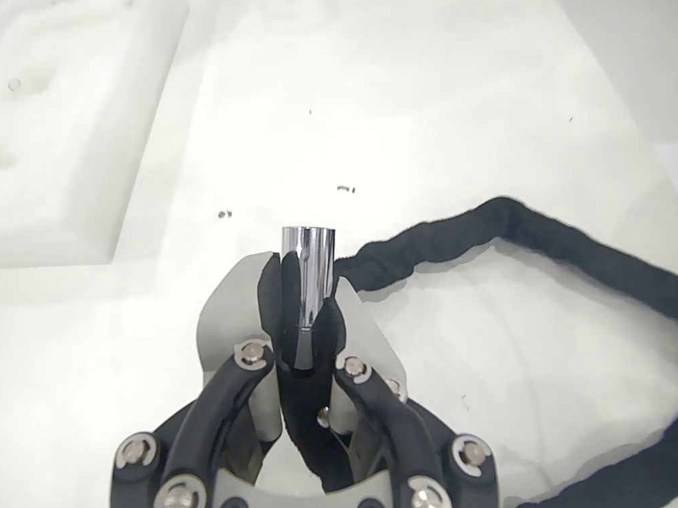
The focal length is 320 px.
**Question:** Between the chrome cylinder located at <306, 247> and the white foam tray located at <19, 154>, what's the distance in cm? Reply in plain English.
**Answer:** Roughly 23.0 centimetres in a straight line.

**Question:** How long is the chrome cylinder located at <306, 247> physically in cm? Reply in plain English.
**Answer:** 5.1 centimetres.

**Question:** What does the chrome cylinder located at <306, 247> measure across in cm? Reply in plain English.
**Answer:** About 1.6 centimetres.

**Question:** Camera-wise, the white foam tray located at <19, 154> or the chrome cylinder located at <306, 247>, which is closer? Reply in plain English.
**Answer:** Pretty sure it's the chrome cylinder.

